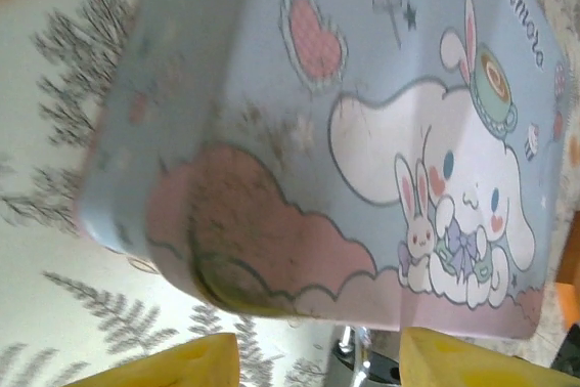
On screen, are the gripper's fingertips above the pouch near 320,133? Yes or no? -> no
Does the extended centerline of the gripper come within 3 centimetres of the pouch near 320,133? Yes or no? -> no
